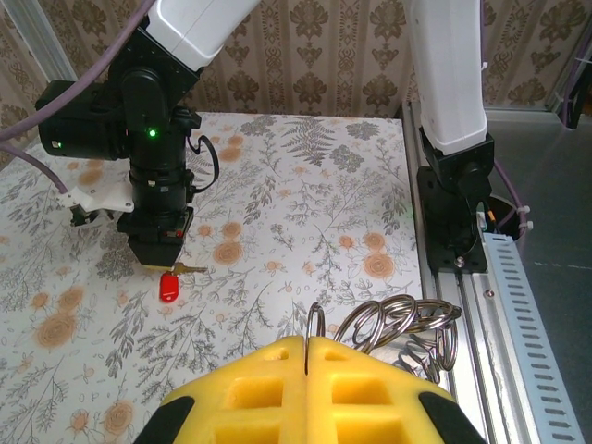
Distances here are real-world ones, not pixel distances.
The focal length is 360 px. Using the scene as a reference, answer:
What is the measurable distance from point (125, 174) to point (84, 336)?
293 mm

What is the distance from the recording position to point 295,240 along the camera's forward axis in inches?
19.81

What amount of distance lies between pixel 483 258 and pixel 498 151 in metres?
0.25

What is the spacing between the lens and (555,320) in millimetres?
412

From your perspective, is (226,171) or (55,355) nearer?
(55,355)

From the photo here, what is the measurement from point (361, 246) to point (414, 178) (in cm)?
16.7

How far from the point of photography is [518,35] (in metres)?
0.62

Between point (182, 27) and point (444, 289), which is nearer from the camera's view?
point (182, 27)

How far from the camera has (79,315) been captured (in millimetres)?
436

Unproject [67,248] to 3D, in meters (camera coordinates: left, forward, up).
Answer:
(0.330, 0.507, -0.037)

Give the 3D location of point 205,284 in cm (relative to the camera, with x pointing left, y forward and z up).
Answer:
(11.9, 46.0, -7.9)

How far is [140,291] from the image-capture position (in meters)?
0.46

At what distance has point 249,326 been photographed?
421 mm

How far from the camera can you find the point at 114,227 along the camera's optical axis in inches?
20.91

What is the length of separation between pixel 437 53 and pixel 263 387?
33.8cm

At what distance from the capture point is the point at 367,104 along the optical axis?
746 mm

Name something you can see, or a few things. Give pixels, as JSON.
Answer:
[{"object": "keyring", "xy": [400, 322]}]

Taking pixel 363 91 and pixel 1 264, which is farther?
pixel 363 91
